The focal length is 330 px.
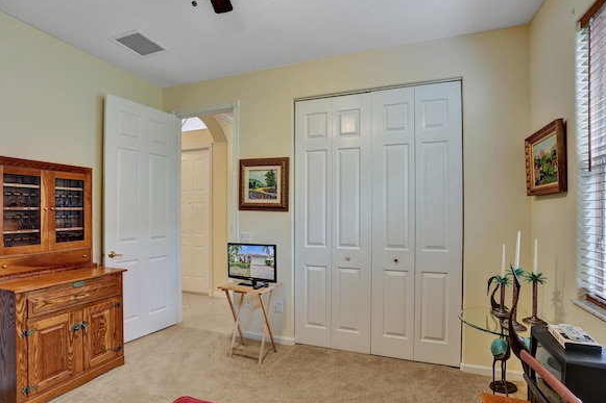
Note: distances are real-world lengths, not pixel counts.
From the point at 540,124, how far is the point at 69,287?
357cm

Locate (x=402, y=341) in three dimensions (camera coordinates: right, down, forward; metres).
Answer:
(0.86, 1.22, 2.85)

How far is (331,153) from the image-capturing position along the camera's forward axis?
3124 millimetres

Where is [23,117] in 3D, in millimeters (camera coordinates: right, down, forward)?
(-2186, -658, 2563)

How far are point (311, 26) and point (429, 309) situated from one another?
2523mm

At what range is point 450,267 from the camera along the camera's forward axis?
2.75 meters

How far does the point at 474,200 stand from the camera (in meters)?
2.69

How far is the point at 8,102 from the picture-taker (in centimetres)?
248

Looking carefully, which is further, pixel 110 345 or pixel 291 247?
pixel 291 247

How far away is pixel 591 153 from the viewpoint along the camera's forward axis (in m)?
1.76

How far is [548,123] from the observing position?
223 centimetres

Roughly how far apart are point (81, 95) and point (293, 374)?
310cm

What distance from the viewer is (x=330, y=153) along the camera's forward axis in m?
3.13

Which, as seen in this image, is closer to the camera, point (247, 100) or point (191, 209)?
point (247, 100)

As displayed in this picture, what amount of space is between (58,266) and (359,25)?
312 cm

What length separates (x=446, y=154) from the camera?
277cm

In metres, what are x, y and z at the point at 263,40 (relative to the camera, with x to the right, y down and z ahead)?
(-0.34, -1.38, 2.84)

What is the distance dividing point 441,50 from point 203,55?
212 cm

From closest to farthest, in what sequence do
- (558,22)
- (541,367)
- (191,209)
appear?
(541,367) → (558,22) → (191,209)

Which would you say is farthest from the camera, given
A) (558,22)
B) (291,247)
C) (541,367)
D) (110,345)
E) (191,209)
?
(191,209)

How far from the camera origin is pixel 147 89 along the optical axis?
147 inches

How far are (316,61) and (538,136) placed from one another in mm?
1963

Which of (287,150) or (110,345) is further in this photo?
(287,150)
